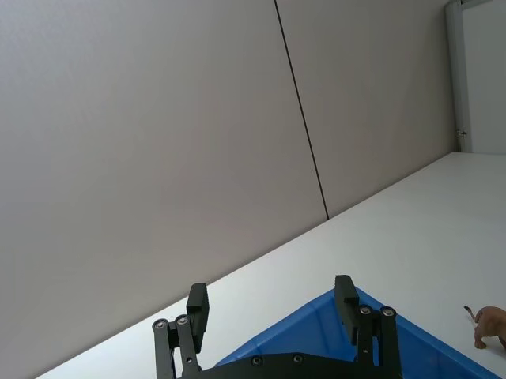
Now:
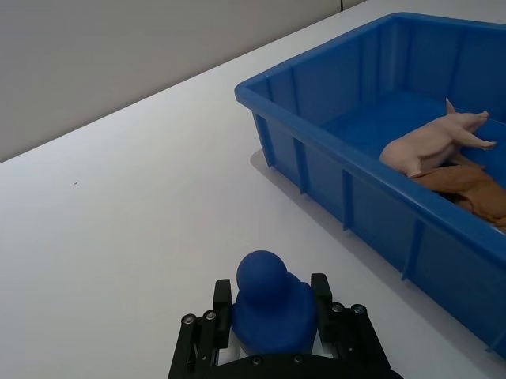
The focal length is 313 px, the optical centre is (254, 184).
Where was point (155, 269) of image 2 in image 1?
out of view
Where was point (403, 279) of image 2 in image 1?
out of view
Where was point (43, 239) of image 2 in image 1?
out of view
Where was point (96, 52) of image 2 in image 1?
[119, 285]
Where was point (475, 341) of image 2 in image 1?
out of view
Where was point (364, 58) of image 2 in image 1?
[323, 325]
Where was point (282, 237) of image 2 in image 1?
out of view
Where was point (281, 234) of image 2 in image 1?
out of view
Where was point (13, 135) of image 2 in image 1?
[38, 362]
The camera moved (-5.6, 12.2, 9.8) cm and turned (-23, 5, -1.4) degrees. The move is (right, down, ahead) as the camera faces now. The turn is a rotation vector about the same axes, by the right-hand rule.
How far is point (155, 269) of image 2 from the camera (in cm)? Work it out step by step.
Same point in image 1: out of view, so can't triangulate
Depth by eye ≈ 21.2 cm
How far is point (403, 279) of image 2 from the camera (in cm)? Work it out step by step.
Same point in image 1: out of view, so can't triangulate
Depth by eye ≈ 16.5 cm
